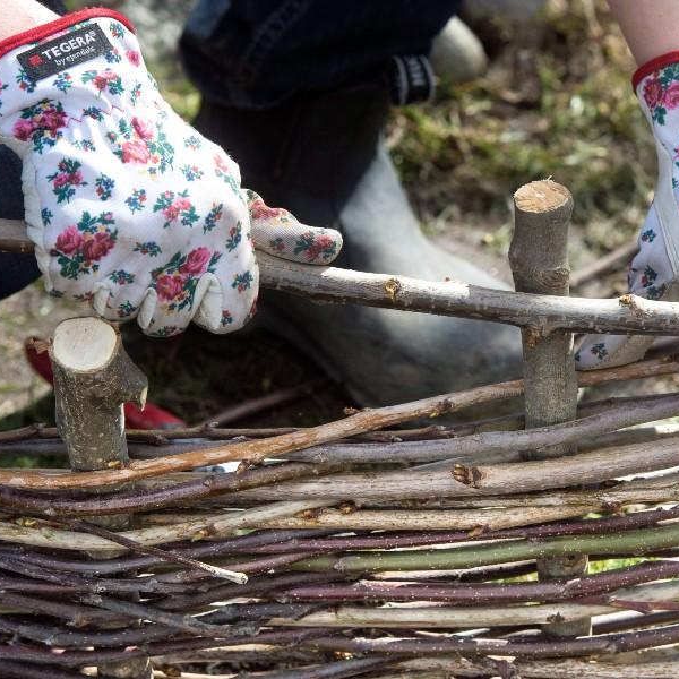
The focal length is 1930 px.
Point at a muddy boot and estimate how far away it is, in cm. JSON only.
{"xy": [377, 239], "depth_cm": 152.8}
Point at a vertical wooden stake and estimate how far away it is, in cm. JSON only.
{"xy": [548, 346], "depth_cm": 108.7}
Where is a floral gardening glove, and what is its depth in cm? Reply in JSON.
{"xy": [128, 181], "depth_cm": 102.2}
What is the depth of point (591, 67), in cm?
191.7
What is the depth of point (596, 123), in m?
1.857
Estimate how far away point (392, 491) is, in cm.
111.3
